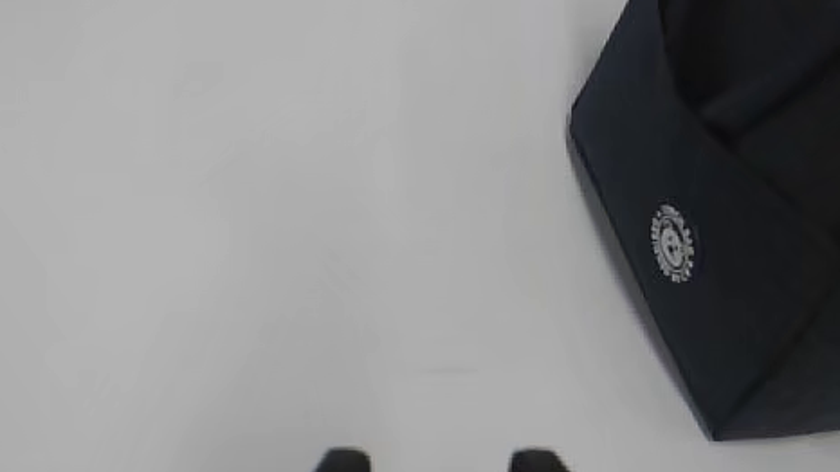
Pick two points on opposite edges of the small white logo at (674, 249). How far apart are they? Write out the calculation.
Real size ≈ 3.5 cm
Edges: (663, 204), (682, 281)
Size in pixels = √((682 - 663)² + (281 - 204)²) = 79 px
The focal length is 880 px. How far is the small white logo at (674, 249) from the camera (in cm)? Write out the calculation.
Depth = focal length × real size / size in pixels = 880 × 3.5 / 79 = 39.0 cm
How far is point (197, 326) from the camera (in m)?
0.42
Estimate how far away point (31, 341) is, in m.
0.42
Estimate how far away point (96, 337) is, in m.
0.42
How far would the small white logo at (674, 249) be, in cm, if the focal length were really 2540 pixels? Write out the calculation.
Depth = focal length × real size / size in pixels = 2540 × 3.5 / 79 = 112.5 cm
